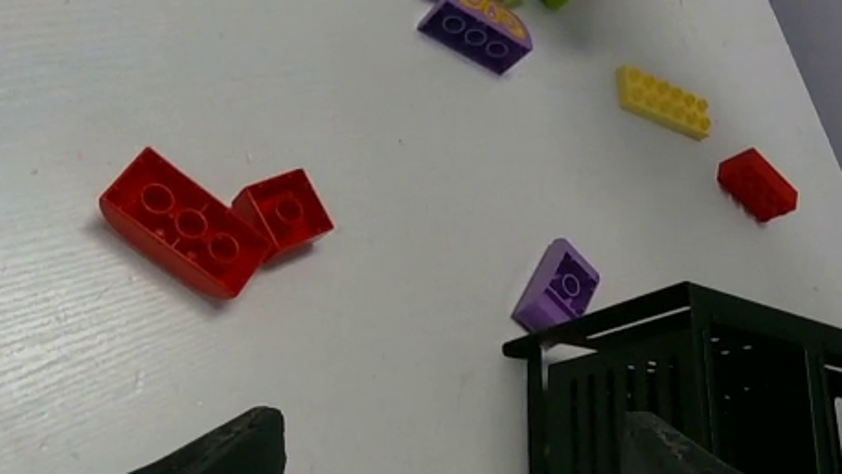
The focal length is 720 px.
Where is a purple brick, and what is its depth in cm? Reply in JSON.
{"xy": [557, 283], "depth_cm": 42.4}
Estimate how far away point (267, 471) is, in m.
0.14
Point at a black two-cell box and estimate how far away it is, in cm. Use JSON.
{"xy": [710, 394], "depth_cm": 30.1}
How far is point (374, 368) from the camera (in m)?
0.36
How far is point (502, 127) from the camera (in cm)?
45.1
